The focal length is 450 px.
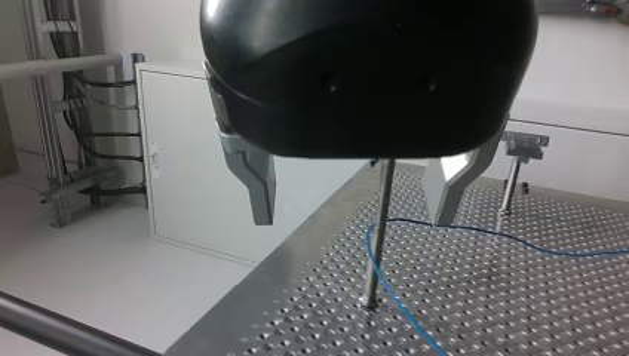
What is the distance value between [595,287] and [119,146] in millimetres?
1991

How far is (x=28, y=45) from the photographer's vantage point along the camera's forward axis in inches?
66.22

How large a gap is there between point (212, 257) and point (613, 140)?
1.38 metres

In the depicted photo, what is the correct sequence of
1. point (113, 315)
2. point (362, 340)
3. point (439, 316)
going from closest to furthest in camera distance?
point (362, 340)
point (439, 316)
point (113, 315)

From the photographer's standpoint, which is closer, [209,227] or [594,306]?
[594,306]

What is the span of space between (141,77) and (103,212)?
2.494ft

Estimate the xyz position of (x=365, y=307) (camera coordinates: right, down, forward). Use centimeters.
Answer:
(4.5, 11.3, 44.1)

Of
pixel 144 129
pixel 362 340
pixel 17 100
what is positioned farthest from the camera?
pixel 17 100

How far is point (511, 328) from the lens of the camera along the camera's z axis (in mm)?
427

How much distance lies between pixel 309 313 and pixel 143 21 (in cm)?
175.2

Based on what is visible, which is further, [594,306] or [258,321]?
[594,306]

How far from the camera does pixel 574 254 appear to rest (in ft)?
1.89

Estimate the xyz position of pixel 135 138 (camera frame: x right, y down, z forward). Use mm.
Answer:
(-817, -238, 2010)

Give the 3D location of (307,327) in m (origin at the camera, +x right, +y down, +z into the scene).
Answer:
(-0.011, 0.122, 0.408)

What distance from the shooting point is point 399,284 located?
484 millimetres

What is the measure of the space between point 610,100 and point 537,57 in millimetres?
241

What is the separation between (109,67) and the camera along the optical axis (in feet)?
6.34

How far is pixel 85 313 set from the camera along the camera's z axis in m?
1.43

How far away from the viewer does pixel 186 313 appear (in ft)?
4.77

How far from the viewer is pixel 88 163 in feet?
6.71

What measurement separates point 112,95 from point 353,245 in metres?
1.77

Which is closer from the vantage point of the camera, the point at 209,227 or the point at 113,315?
the point at 113,315

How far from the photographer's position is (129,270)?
166.1cm
